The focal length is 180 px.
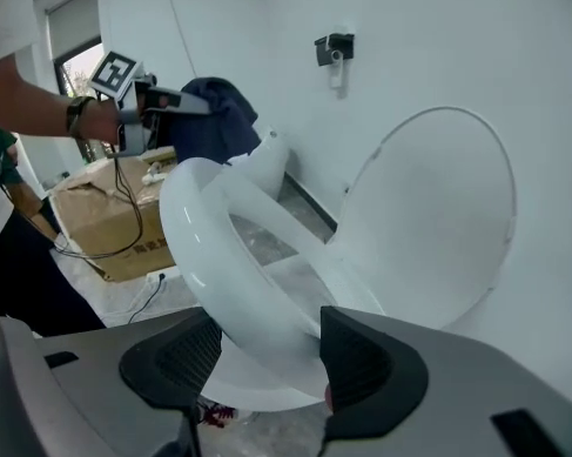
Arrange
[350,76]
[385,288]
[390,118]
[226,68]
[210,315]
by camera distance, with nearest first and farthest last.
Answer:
[210,315]
[385,288]
[390,118]
[350,76]
[226,68]

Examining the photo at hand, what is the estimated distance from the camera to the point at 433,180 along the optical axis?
253mm

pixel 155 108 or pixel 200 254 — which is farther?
pixel 155 108

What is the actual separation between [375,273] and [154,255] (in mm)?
1012

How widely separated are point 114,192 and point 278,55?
61.66 inches

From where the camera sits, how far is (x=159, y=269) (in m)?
0.872

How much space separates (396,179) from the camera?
32.3 cm

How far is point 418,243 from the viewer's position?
0.293 metres

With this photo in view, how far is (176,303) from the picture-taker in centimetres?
75.4

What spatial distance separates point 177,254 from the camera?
2.97 inches

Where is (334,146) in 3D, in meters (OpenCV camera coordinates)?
(0.279, -0.464, 0.946)

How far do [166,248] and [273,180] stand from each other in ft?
2.839

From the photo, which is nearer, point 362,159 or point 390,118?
point 390,118

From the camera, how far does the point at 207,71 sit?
1.133 m

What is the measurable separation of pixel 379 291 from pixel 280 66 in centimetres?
170.1

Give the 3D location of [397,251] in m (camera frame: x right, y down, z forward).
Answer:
(0.229, 0.049, 0.338)

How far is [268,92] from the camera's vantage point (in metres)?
1.405
